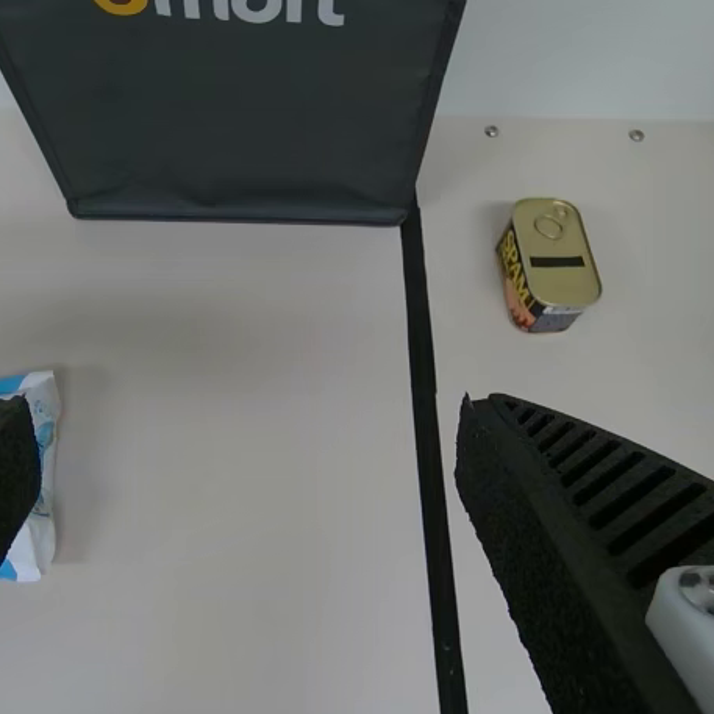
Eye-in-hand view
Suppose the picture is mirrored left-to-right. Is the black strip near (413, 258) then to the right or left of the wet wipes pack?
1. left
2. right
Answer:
1
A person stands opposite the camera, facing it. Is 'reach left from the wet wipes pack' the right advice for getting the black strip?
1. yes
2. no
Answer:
1
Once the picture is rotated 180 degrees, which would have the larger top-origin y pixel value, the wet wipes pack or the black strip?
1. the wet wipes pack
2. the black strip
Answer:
2
